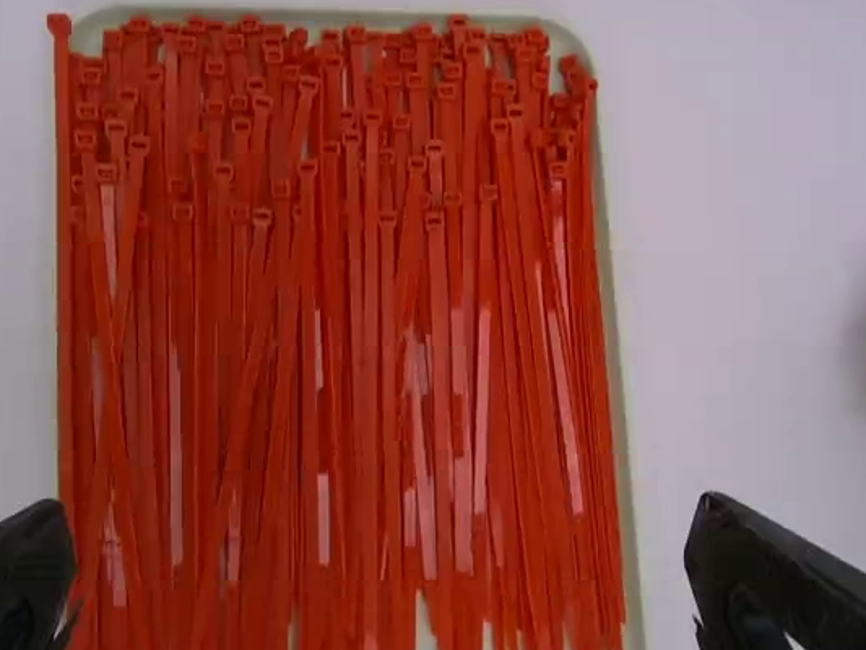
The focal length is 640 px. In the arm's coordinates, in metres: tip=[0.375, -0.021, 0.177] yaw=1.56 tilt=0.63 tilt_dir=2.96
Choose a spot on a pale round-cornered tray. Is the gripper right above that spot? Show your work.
Pale round-cornered tray: at (333, 13)
Where the gripper would land: (327, 448)
Gap right in the picture ≈ 0.000 m
Gap up in the picture ≈ 0.209 m
Picture right, in the arm's axes = (cos(yaw), sin(yaw)) = (cos(1.56), sin(1.56)) = (0.011, 1.000)
Picture up, in the arm's axes = (-sin(yaw), cos(yaw)) = (-1.000, 0.011)
Move = gap right * picture right + gap up * picture up = 0.000 * (0.011, 1.000) + 0.209 * (-1.000, 0.011) = (-0.209, 0.002) m
Target = tip + move = (0.375, -0.021) + (-0.209, 0.002) = (0.166, -0.019) m
Distance to move = sqrt((-0.209)^2 + 0.002^2) = 0.209 m
Lined up (within 0.02 m)? 0.209 >= 0.02, so no
